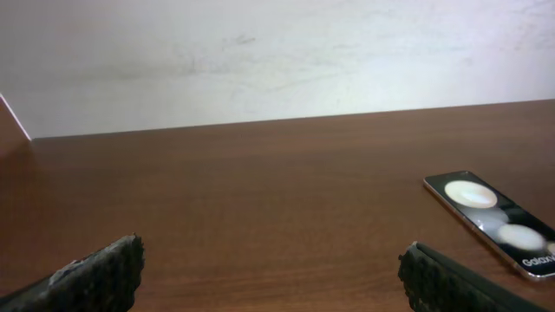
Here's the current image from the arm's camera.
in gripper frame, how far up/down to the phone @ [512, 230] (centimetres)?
12.9 cm down.
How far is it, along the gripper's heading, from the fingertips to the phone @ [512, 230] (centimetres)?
16.3 cm.
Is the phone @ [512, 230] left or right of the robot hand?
Right.
